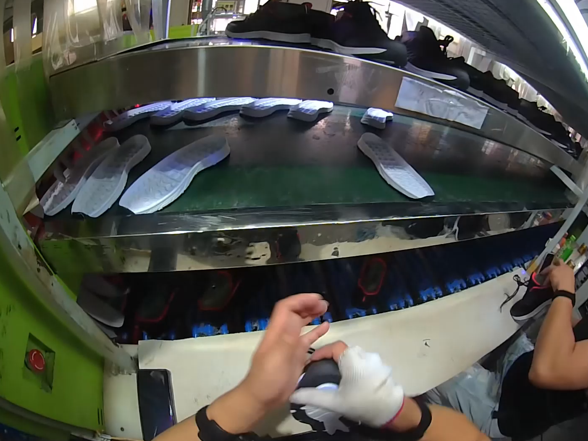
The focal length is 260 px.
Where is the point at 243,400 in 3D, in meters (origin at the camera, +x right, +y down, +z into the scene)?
(-0.056, 0.190, 0.221)

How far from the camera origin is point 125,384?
1.273 feet

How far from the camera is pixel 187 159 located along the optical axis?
18.98 inches

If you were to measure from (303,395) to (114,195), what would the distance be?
0.428 meters

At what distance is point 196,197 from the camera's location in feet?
1.348

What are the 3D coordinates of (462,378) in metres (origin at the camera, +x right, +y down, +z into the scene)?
(0.565, 0.538, 0.612)

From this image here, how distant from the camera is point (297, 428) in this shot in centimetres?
38.7

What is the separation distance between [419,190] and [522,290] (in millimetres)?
629

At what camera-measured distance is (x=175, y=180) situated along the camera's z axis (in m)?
0.433

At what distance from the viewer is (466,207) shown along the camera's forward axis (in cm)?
49.9

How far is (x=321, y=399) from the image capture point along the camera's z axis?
9.71 inches

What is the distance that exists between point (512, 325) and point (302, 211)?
0.905 m

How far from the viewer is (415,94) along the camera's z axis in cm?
38.0

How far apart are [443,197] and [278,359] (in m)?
0.517

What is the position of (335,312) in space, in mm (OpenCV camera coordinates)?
(116, 259, 687)

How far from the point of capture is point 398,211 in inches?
17.27

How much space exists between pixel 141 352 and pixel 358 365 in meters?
0.494
